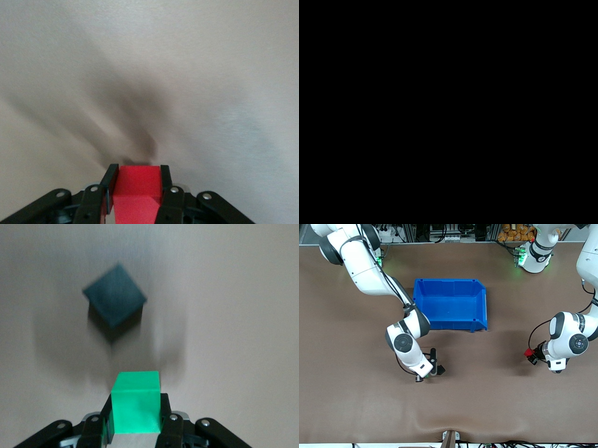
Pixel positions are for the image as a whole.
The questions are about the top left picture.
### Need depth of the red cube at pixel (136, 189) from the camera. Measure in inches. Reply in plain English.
In this image, the depth of the red cube at pixel (136, 189) is roughly 5.0 in.

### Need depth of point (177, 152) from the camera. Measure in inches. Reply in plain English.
In this image, the depth of point (177, 152) is roughly 6.7 in.

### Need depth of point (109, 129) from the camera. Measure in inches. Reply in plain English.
In this image, the depth of point (109, 129) is roughly 6.6 in.

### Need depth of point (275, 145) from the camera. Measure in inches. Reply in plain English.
In this image, the depth of point (275, 145) is roughly 6.4 in.

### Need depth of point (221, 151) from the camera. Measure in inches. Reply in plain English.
In this image, the depth of point (221, 151) is roughly 6.6 in.

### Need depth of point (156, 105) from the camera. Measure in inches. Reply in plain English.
In this image, the depth of point (156, 105) is roughly 6.3 in.

